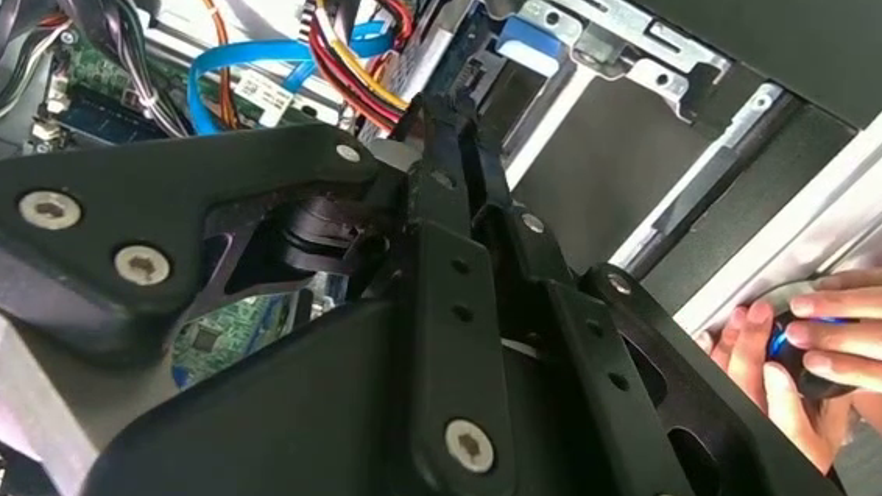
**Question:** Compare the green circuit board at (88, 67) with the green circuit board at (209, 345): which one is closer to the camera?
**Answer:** The green circuit board at (88, 67)

